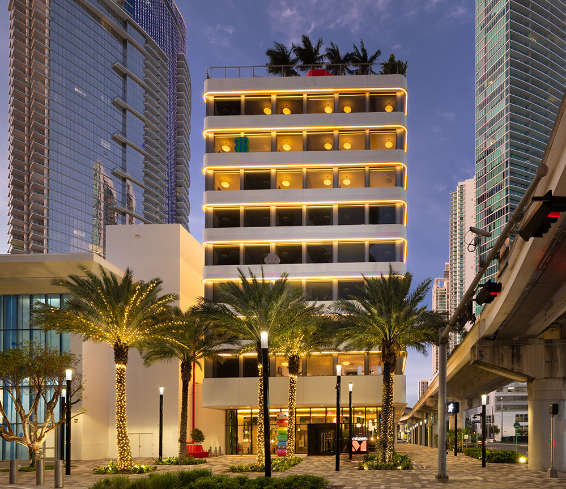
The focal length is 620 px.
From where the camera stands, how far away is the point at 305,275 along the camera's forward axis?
52.5m

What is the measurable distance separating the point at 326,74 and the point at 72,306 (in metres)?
34.0

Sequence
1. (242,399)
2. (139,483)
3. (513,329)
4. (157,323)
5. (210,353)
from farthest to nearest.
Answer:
(242,399) > (210,353) > (157,323) > (513,329) > (139,483)

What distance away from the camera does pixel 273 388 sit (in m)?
51.3

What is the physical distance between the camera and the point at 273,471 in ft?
109

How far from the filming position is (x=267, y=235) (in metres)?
53.6

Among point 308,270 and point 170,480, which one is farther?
point 308,270

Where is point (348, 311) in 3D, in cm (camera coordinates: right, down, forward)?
(382, 391, 3609)

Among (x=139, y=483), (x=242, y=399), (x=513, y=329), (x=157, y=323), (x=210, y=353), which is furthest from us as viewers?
(x=242, y=399)

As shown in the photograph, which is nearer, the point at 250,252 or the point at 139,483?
the point at 139,483

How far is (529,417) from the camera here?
33045mm

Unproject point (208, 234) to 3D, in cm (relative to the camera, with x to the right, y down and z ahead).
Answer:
(-648, -90, 5396)

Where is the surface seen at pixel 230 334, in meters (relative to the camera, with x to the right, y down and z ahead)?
(-3.41, 5.79, 40.07)

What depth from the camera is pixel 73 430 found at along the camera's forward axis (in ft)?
157

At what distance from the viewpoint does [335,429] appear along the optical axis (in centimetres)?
5264

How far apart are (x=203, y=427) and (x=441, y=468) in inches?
1199

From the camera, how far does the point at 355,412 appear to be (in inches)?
2082

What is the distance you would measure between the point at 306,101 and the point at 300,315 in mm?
24640

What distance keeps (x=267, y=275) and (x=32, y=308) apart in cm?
1856

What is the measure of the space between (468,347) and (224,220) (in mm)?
26108

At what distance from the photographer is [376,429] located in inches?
2147

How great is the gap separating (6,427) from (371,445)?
29397mm

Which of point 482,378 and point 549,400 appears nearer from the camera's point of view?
point 549,400
